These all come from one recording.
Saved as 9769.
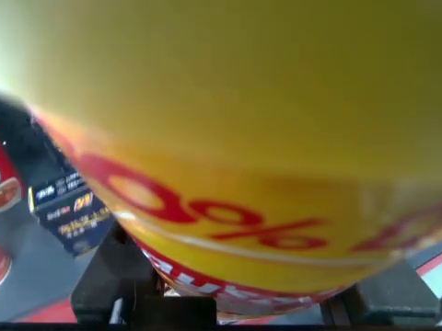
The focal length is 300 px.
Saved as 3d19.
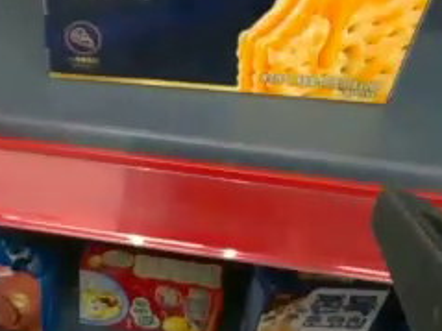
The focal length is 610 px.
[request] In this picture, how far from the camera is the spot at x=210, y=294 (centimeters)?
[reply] The depth is 58 cm.
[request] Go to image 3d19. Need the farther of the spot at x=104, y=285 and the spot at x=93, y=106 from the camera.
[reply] The spot at x=104, y=285 sits farther back.
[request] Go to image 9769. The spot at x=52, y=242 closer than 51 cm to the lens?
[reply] Yes.
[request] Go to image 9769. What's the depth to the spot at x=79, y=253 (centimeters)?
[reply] Roughly 35 cm.
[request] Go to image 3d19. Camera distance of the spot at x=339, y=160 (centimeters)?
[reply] I'd estimate 26 cm.
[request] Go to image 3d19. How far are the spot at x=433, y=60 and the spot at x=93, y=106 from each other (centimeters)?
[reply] It comes to 17 cm.
